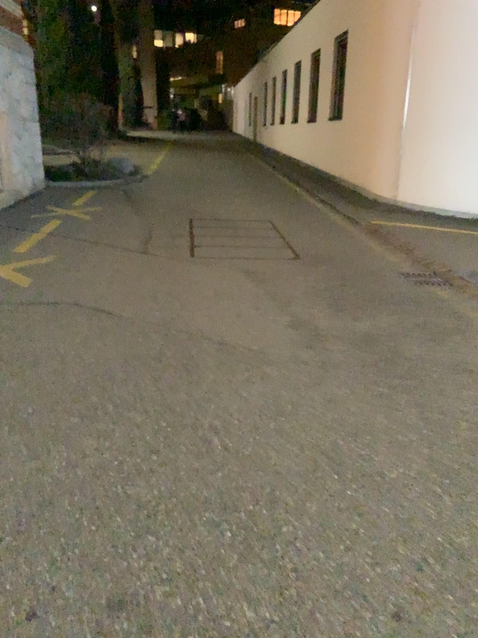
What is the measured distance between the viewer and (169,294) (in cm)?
432

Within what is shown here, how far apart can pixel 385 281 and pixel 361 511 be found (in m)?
3.22

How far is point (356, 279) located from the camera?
5.00 m

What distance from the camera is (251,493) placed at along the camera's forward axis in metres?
2.12

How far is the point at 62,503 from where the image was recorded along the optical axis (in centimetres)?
202

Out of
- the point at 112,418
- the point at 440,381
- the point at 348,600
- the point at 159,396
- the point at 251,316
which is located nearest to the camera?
the point at 348,600

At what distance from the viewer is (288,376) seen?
10.1ft

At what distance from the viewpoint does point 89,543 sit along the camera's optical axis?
184cm

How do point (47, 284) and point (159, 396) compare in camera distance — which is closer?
point (159, 396)

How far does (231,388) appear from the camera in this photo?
291cm

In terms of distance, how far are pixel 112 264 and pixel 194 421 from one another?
2.73m

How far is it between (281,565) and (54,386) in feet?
5.23

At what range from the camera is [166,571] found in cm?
175

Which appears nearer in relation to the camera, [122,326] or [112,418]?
[112,418]

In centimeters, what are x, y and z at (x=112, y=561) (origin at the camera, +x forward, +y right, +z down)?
(177, -42, 82)

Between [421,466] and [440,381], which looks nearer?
[421,466]

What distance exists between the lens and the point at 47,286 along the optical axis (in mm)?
4316

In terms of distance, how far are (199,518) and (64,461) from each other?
67cm

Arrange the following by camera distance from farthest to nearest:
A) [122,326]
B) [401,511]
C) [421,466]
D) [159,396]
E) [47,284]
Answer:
1. [47,284]
2. [122,326]
3. [159,396]
4. [421,466]
5. [401,511]

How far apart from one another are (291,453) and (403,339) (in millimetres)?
1633

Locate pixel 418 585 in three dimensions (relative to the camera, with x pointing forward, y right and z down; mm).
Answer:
(1738, 586, 889)

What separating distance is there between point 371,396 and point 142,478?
1.35 meters

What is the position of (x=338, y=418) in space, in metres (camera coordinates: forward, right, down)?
(2.68, 0.50, 0.53)
